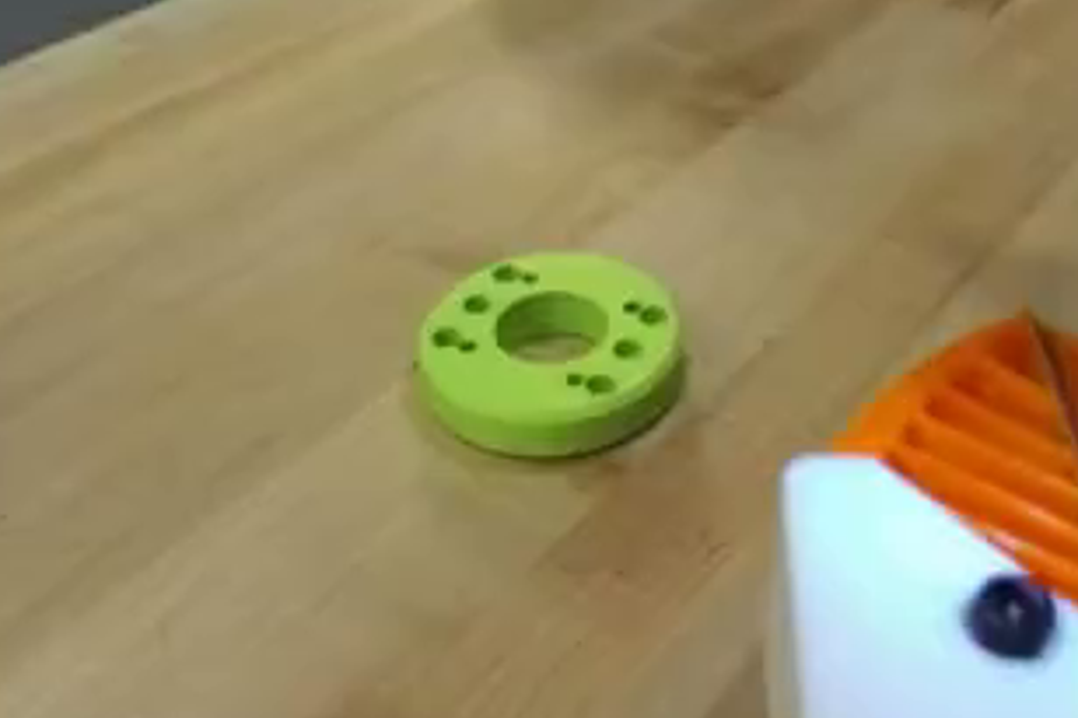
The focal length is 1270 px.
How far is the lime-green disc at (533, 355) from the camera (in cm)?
41.2
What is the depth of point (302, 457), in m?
0.404
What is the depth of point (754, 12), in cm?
66.5
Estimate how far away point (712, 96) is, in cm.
59.3
